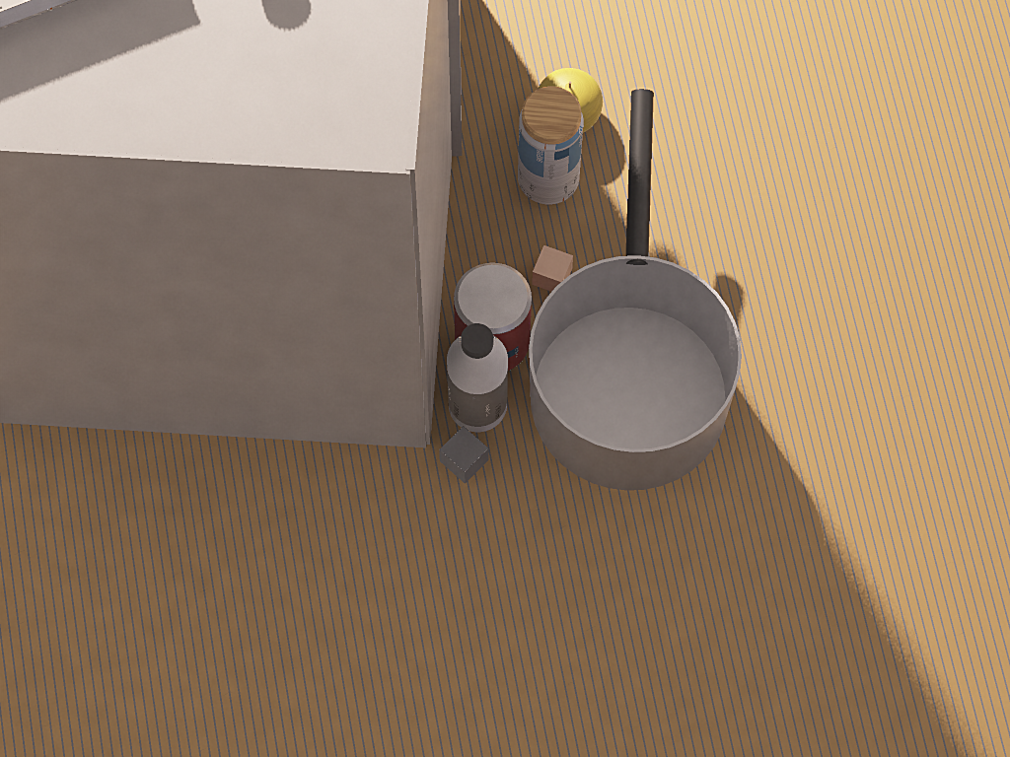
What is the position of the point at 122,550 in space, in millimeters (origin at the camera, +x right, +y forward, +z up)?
(-366, 2546, -165)

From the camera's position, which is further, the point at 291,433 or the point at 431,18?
the point at 291,433

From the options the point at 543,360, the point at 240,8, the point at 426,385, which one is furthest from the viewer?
the point at 543,360

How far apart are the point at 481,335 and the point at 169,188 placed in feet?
1.491

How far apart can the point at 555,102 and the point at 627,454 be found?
35.5 centimetres

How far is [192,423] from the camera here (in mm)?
2562

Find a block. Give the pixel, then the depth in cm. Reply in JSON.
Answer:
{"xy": [464, 454], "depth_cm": 254.8}

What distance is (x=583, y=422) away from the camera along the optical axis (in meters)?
2.593

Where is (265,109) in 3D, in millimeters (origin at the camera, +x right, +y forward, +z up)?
(-184, 2048, 207)

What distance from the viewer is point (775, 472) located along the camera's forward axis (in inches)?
101.55

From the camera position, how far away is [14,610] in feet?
8.276

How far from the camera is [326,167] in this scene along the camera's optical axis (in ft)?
6.660

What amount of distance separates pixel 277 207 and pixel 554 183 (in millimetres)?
586

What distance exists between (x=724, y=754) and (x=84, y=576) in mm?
629

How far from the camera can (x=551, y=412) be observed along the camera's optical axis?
8.129 ft

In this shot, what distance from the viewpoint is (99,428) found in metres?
2.591

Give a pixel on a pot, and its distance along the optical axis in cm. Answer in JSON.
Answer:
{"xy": [633, 354], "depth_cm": 262.0}

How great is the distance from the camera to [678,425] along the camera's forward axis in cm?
259.3

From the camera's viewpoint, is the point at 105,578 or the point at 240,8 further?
the point at 105,578
